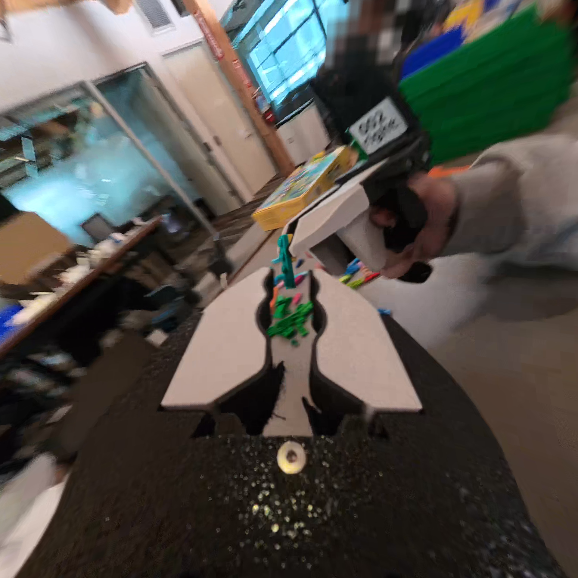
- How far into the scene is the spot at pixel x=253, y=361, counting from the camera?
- Depth: 7.5 centimetres.
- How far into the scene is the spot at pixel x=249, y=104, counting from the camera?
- Depth: 318.8 centimetres.
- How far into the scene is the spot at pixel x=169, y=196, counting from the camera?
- Depth: 382.9 centimetres.
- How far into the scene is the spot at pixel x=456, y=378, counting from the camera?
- Depth: 19.5 centimetres.
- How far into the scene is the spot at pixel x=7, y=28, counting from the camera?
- Depth: 241.4 centimetres.
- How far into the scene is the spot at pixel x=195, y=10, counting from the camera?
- Depth: 269.7 centimetres.
